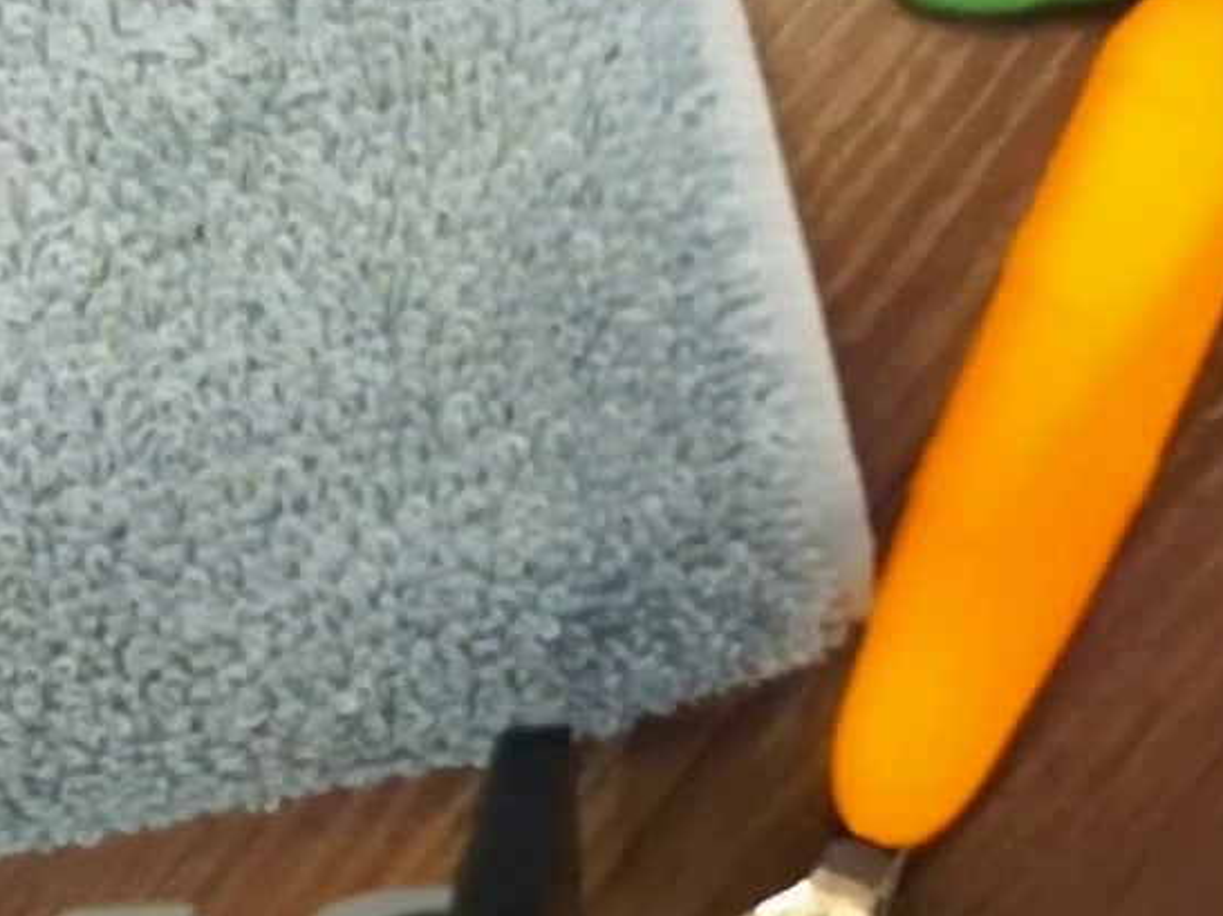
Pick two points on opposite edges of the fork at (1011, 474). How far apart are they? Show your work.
Real span ≈ 2.1 cm
Endpoints: (932, 438), (1125, 527)
Span in the image = √((1125 − 932)² + (527 − 438)²) = 213 px
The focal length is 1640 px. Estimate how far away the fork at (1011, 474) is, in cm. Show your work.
Depth = focal length × real span / span in the image = 1640 × 2.1 / 213 = 16.2 cm
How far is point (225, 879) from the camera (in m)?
0.18
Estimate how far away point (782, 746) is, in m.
0.18
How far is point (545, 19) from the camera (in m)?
0.15
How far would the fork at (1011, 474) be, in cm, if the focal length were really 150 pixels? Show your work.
Depth = focal length × real span / span in the image = 150 × 2.1 / 213 = 1.5 cm
